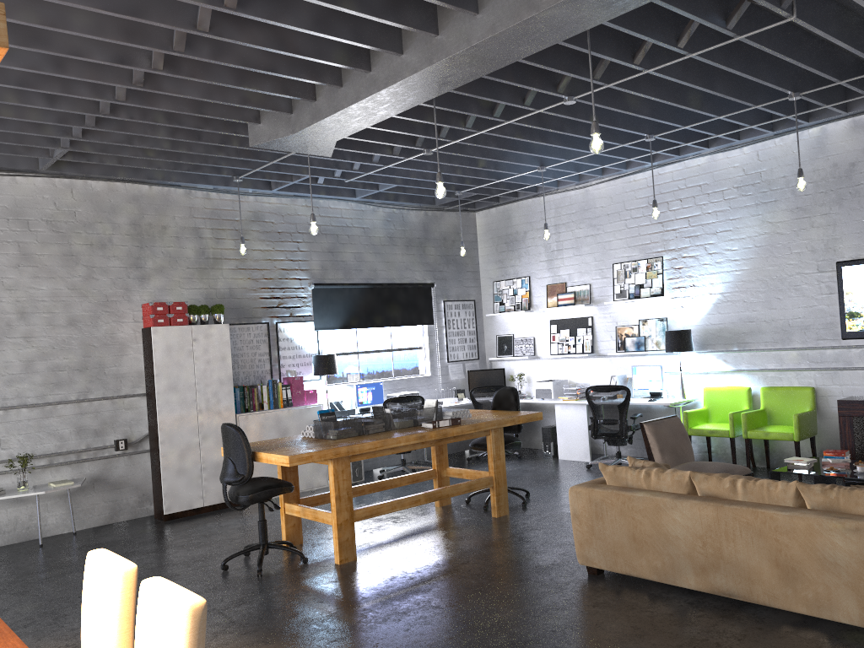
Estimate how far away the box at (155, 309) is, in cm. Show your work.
Edge pixels: (141, 308), (169, 307)
Real size ≈ 29.4 cm
Apparent size = √((169 - 141)² + (308 - 307)²) = 28 px
Focal length ≈ 750 px
Depth = focal length × real size / apparent size = 750 × 29.4 / 28 = 787.5 cm
